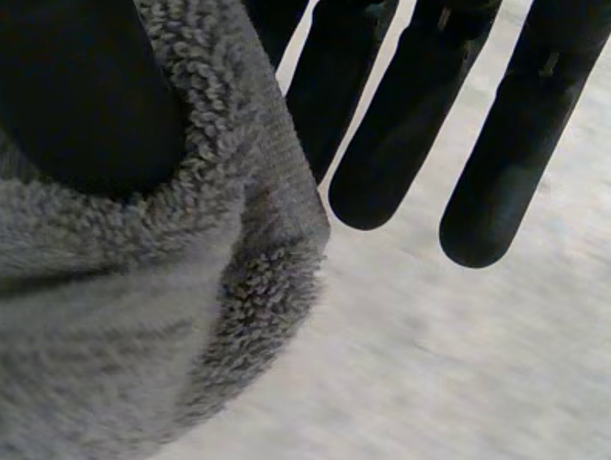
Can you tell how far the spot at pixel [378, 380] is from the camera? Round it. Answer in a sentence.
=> It's roughly 53cm from the lens.
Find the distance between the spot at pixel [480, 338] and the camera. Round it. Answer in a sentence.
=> I'd say 51cm.
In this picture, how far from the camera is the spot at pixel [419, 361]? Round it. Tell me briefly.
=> Somewhere near 52cm.
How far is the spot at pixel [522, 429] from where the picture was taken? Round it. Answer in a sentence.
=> That's 49cm.
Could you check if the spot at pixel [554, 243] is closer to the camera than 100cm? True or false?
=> true
